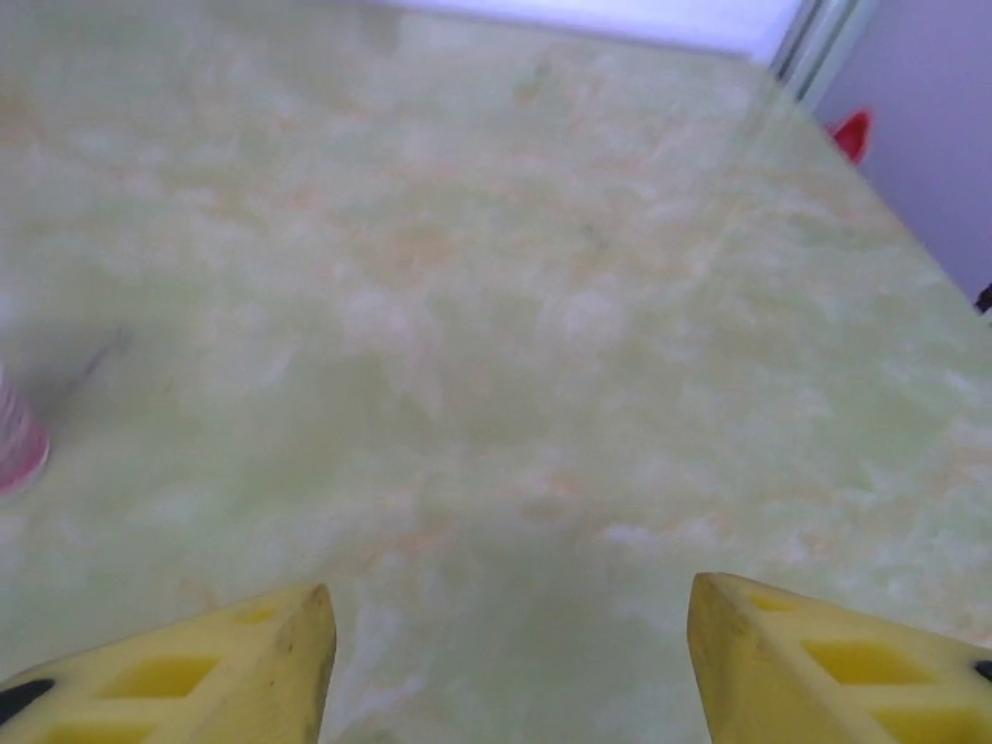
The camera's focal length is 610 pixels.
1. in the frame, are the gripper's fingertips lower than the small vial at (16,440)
Yes.
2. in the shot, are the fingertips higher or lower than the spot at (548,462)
Lower.
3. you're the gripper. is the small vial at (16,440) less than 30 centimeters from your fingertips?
Yes.
